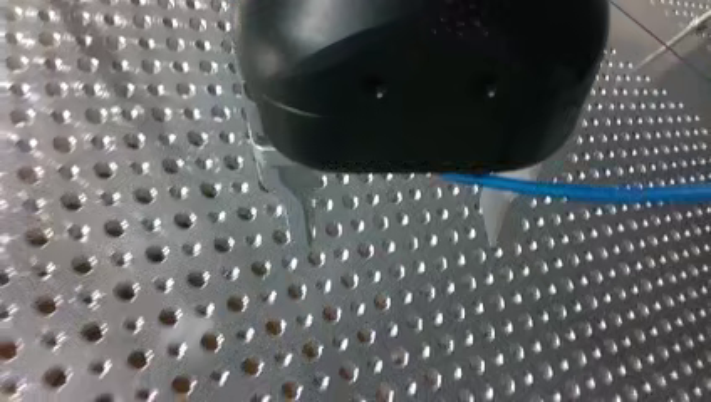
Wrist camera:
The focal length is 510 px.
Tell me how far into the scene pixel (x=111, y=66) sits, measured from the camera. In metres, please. It's 0.247 metres away.
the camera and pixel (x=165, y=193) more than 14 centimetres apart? Yes.
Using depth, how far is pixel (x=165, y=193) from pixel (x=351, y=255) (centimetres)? Around 9.3 centimetres.
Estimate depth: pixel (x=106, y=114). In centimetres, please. 23.6 centimetres.
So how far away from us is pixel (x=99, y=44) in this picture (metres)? I'd say 0.249 metres.
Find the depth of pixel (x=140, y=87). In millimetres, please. Estimated at 248 millimetres.
